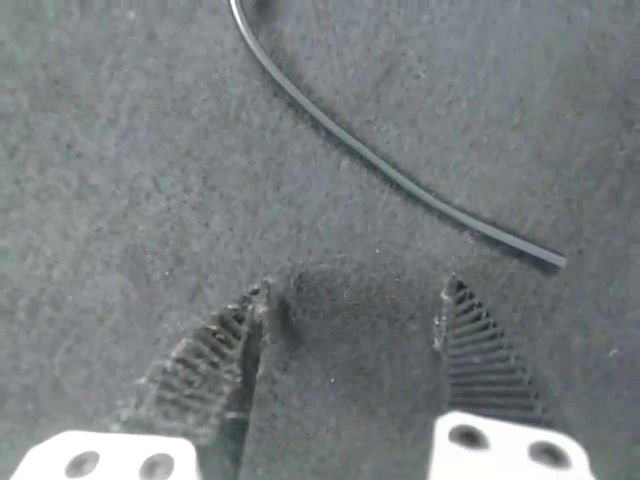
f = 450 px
Input: Can you tell how far the surface at x=361, y=295 is from the camera?
Output: roughly 133 mm
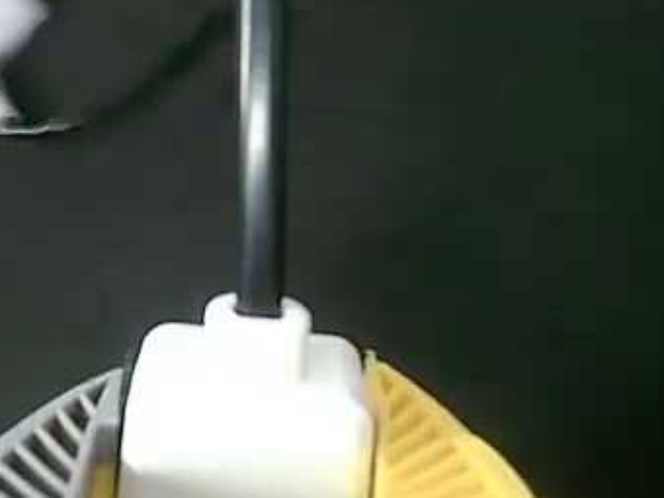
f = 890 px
Input: Can you tell how far the surface at x=286, y=457 is from the camera?
Output: roughly 109 mm
